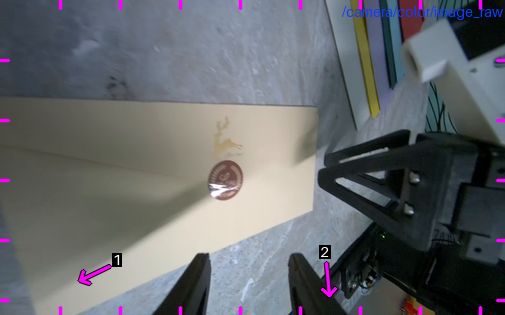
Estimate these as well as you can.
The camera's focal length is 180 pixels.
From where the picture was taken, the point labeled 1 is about 10.1 cm away.
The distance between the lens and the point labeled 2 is 6.4 cm.
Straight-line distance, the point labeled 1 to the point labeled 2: 13.2 cm.
